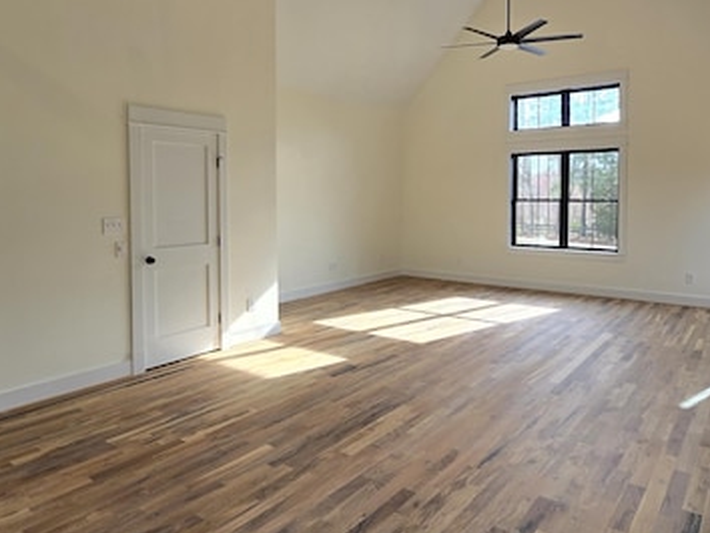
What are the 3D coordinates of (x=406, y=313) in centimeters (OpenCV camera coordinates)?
(65, 55, 678)

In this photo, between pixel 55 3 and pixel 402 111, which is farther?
pixel 402 111

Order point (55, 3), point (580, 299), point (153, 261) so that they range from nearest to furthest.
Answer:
point (55, 3)
point (153, 261)
point (580, 299)

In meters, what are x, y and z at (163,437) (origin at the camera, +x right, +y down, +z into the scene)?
(-1.15, 1.02, 3.46)

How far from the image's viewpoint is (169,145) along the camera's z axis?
15.2ft

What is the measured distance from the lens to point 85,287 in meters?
4.21

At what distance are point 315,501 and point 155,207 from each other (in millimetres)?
2886

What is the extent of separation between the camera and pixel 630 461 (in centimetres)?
301

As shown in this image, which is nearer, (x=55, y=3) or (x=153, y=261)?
(x=55, y=3)

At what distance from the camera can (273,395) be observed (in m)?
4.11

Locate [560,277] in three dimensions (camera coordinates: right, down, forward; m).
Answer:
(3.01, 0.13, 7.86)

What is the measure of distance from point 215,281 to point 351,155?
4028 mm

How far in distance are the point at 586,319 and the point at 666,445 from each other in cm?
316

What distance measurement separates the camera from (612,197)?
7.32 m

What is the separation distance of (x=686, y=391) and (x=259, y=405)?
10.2ft

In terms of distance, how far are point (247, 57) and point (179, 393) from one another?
122 inches

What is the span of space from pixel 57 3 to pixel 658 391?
16.9 ft

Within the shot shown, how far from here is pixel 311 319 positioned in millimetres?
6543

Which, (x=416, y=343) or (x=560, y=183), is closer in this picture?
(x=416, y=343)

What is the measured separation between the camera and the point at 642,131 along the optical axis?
691 cm

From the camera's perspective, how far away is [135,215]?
175 inches

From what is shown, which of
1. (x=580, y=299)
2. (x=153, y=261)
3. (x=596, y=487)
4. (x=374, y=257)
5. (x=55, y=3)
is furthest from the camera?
(x=374, y=257)

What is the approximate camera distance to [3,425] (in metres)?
3.64
